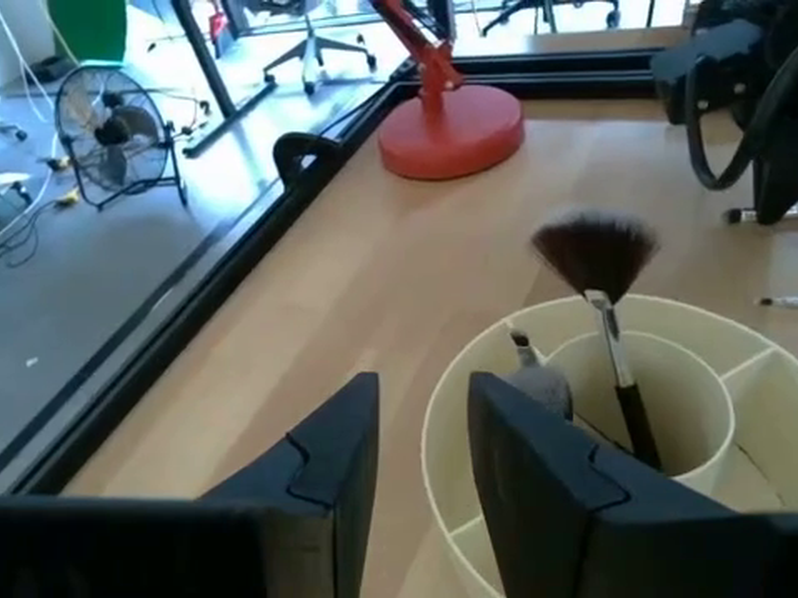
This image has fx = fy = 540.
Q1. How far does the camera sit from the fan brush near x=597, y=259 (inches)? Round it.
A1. 7 in.

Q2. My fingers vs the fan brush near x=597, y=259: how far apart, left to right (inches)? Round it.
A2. Right 3 in.

